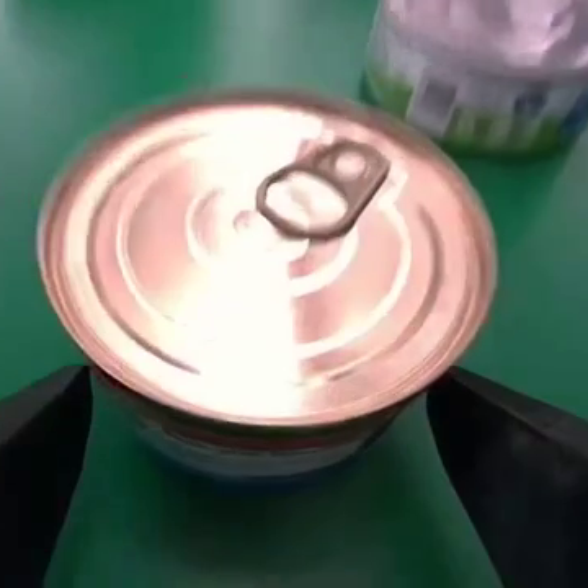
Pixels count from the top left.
Looking at the tin lid at 273,307, how wide is it?
[A] 30.5cm
[B] 7.8cm
[C] 15.5cm
Answer: B
Tell me how far into the scene the tin lid at 273,307 sits, measured from the camera.
[A] 17.3cm
[B] 4.2cm
[C] 35.1cm
[D] 8.5cm
Answer: D
